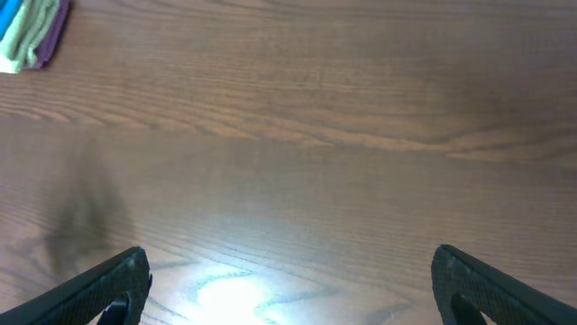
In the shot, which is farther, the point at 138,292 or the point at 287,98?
the point at 287,98

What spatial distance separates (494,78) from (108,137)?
0.562 meters

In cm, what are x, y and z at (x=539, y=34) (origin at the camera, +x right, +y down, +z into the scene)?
(31.8, -15.8, 36.3)

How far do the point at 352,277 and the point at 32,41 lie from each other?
0.626 metres

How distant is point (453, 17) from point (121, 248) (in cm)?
57.0

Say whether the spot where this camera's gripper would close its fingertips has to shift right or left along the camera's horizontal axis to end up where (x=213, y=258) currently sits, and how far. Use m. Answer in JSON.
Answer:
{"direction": "left", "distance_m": 0.099}

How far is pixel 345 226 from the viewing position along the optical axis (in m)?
0.369

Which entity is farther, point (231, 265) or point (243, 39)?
point (243, 39)

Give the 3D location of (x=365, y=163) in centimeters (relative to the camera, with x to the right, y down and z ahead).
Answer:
(10.3, 0.4, 37.9)

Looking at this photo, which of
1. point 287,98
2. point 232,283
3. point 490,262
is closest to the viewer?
point 490,262

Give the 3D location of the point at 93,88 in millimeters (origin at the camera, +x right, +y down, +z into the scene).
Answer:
(-328, -123, 494)

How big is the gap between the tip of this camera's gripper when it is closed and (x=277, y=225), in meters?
0.297

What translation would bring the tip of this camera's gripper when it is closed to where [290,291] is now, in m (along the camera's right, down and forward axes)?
(0.006, 0.129, 0.274)

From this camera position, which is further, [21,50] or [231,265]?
[21,50]

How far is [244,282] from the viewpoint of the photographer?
0.383m

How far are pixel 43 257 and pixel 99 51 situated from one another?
0.352 metres

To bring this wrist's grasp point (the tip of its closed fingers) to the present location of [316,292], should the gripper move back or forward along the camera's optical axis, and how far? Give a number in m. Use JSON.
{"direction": "forward", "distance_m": 0.267}

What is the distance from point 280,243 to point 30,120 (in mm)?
495

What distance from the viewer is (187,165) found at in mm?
431

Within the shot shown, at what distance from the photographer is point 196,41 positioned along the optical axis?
0.468 m

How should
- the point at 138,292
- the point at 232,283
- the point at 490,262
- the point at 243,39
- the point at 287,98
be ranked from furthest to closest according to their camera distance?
the point at 243,39, the point at 287,98, the point at 232,283, the point at 490,262, the point at 138,292

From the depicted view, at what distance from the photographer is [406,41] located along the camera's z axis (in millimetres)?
397

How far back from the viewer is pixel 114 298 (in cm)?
7.8

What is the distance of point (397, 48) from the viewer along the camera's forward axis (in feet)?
1.307

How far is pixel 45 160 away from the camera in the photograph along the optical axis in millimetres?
487

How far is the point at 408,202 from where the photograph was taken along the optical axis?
360 mm

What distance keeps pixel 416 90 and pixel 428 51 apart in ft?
0.187
